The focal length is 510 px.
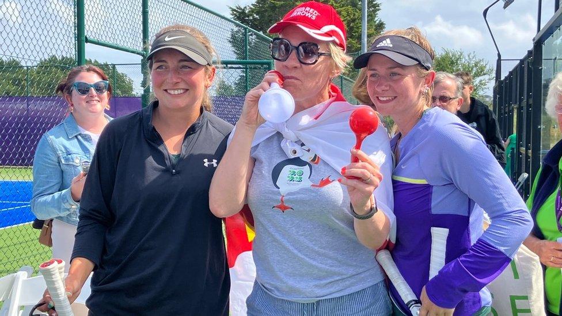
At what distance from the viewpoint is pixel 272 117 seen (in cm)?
189

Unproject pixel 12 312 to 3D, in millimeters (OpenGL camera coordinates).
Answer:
(-1426, -824, -2688)

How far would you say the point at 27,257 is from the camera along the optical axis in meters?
6.92

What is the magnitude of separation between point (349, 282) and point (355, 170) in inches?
23.0

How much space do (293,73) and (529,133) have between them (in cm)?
576

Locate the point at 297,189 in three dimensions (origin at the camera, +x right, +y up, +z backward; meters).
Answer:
(0.07, -0.12, -2.00)

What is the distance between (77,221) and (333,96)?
2099mm

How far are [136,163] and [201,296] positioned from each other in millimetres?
650

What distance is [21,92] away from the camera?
12133mm

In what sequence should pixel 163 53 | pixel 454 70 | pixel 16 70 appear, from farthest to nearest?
1. pixel 454 70
2. pixel 16 70
3. pixel 163 53

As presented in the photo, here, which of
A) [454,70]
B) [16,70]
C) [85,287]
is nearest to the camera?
[85,287]

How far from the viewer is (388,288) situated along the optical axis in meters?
2.11

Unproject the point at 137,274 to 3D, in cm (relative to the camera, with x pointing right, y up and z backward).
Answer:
(-62, -50, -218)

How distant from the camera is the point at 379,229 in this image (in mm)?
1879

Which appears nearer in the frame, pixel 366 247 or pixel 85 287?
pixel 366 247

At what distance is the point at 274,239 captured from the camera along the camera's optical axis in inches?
81.5

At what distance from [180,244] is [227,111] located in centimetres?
796

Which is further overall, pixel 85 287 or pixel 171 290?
pixel 85 287

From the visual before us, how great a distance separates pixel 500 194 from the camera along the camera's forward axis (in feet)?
5.80

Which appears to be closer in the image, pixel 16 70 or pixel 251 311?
pixel 251 311

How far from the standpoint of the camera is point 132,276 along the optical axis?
219cm

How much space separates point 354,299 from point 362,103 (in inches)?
38.7

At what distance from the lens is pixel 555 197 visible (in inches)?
102
